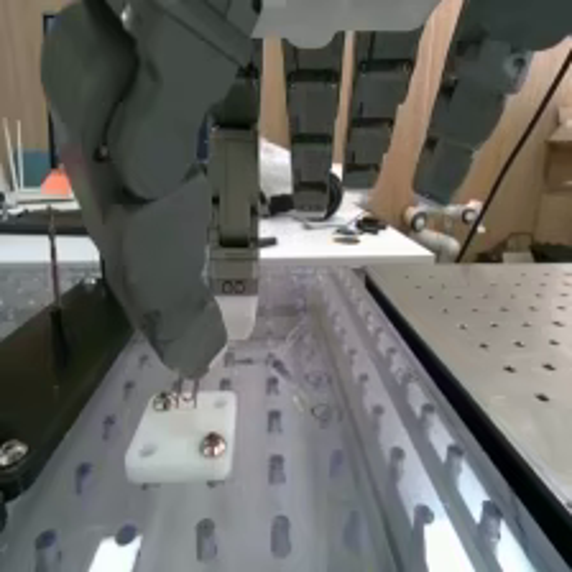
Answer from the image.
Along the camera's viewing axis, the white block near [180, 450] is 13.2 cm out.
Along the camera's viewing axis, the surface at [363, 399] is 17.3 cm out.
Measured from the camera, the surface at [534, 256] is 213.0 cm away.
